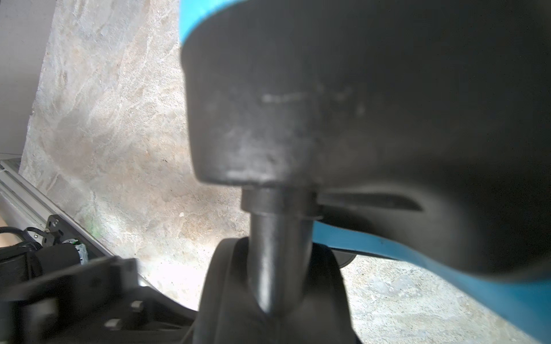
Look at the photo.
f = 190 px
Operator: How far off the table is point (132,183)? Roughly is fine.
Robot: About 0mm.
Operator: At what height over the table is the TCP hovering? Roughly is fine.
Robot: About 163mm.
